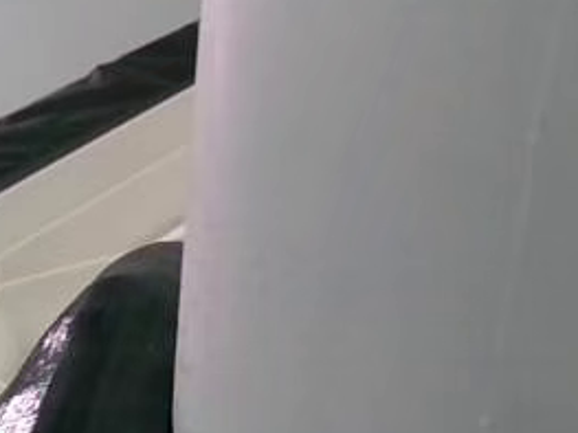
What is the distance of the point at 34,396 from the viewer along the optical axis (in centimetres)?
6.4

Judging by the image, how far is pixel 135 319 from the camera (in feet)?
0.227

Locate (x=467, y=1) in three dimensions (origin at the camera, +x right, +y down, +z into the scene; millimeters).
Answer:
(11, -13, 53)

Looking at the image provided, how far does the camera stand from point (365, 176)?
5.4 cm

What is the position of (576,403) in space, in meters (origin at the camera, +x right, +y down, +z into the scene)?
(0.018, 0.011, 0.055)

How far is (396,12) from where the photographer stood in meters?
0.053

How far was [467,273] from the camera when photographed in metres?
0.053

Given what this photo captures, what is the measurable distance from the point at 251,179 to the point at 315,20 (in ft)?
0.035

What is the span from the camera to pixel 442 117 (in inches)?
2.10

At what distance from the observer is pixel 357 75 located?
0.054 m

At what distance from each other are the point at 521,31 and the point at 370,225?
0.015 metres

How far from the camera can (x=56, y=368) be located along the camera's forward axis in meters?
0.066

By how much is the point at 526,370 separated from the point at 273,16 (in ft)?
0.088

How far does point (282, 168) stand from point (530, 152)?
0.015 meters

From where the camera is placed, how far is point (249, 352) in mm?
58

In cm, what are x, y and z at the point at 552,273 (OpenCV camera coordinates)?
(1.6, 0.3, 5.4)
